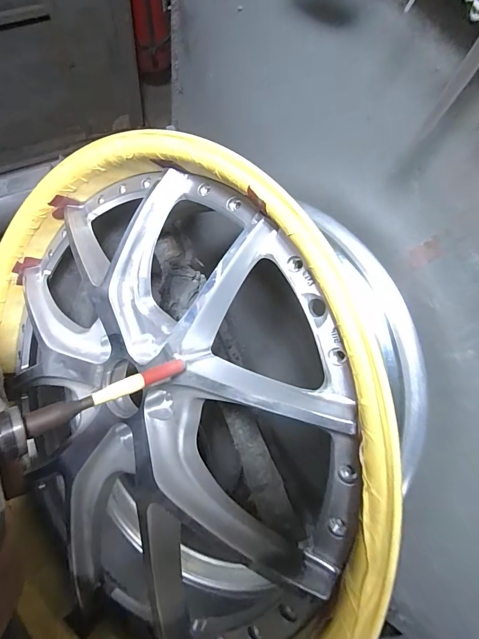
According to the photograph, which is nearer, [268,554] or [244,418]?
[268,554]

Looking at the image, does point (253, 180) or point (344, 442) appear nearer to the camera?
point (253, 180)

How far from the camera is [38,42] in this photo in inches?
37.30

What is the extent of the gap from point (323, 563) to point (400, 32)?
0.46 m

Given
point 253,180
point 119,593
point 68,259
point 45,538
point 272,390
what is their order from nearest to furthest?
point 253,180 < point 272,390 < point 119,593 < point 45,538 < point 68,259

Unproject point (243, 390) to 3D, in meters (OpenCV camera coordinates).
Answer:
(-0.002, 0.049, 0.295)

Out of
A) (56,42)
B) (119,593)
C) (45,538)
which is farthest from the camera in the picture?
(56,42)

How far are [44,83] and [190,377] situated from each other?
4.421ft

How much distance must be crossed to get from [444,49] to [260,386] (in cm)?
32.2

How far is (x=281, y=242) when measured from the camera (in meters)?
0.31

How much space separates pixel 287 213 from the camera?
0.25 m

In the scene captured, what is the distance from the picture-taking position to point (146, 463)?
353 millimetres

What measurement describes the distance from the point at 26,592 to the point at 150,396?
0.26 meters

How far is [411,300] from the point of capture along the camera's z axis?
476 millimetres

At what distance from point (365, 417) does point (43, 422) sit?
204 mm

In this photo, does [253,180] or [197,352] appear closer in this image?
[253,180]

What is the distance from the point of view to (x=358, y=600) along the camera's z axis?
0.26 meters

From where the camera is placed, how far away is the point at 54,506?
461mm

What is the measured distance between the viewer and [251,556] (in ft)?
1.00

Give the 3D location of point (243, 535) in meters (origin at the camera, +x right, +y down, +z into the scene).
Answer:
(-0.004, 0.158, 0.315)

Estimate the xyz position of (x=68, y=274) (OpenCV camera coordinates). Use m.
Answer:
(-0.268, -0.074, 0.519)

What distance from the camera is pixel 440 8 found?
10.54 inches

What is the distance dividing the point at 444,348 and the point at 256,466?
279 millimetres
